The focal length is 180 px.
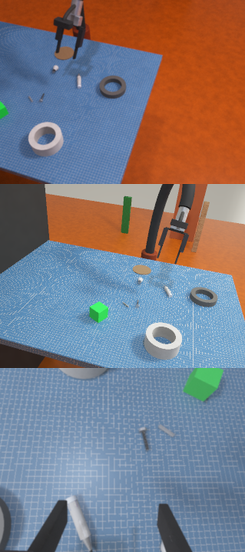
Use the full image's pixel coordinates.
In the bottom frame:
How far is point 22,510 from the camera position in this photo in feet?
0.899

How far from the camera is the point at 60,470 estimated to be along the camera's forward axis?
0.296 meters

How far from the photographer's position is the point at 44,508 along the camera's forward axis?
0.916ft

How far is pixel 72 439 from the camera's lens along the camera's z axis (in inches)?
12.25

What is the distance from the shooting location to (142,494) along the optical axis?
309 millimetres

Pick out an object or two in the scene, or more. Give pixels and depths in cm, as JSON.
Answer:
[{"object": "marker", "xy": [80, 521], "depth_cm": 26.9}, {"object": "bolt", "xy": [144, 437], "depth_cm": 32.4}, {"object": "block", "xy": [203, 380], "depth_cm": 32.9}]

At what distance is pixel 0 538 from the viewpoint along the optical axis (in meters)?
0.241

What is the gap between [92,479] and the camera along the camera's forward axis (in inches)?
11.86

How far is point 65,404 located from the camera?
32.4cm
